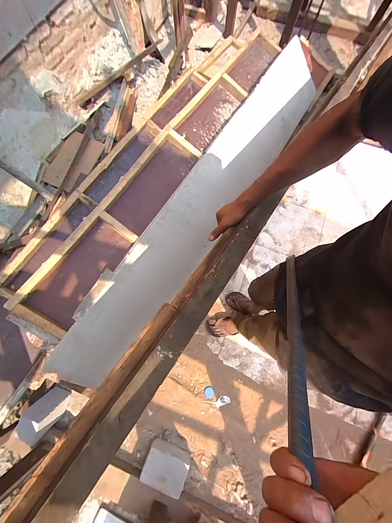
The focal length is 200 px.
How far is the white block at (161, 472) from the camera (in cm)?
100.1
